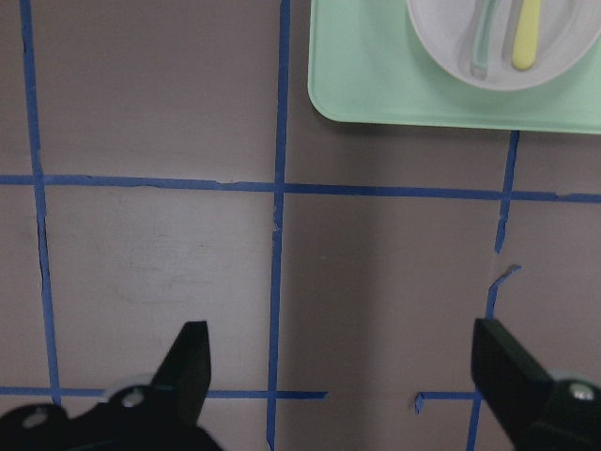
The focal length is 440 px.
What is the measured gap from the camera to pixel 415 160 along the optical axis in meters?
0.451

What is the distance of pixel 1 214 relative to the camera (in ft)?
1.449

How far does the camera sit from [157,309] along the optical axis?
1.542 ft

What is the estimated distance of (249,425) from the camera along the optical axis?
504 mm

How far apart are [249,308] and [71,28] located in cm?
32.4

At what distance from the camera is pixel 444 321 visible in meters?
0.489

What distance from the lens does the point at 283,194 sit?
452mm

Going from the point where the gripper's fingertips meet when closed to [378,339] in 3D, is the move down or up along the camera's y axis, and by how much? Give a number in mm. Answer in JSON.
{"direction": "down", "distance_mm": 90}

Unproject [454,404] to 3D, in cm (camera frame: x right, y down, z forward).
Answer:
(17.1, 21.0, 51.1)

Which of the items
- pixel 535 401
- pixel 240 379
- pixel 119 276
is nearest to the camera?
pixel 535 401

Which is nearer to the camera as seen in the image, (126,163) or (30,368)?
(126,163)

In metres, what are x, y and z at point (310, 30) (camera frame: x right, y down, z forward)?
(0.002, -0.185, 0.421)

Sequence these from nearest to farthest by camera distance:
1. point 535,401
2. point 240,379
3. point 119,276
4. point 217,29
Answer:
point 535,401
point 217,29
point 119,276
point 240,379

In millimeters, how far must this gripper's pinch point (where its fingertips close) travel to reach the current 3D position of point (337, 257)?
310

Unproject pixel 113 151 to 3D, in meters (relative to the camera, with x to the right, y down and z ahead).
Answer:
(-0.193, -0.072, 0.435)

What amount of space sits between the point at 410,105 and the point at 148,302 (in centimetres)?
33.9

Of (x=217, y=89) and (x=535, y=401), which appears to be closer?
(x=535, y=401)

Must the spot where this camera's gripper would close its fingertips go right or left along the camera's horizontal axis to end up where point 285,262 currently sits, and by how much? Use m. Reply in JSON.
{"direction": "left", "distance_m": 0.035}

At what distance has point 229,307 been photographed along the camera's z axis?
0.473m

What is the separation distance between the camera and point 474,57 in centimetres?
42.8

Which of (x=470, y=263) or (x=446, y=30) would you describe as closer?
(x=446, y=30)

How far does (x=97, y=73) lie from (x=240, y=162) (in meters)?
0.159

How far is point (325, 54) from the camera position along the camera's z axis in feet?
1.392

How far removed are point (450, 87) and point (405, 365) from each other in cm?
30.4

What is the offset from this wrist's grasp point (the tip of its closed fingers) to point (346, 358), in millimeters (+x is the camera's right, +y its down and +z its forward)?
(32, 112, 334)

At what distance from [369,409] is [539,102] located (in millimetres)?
379

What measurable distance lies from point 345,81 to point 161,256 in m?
0.258
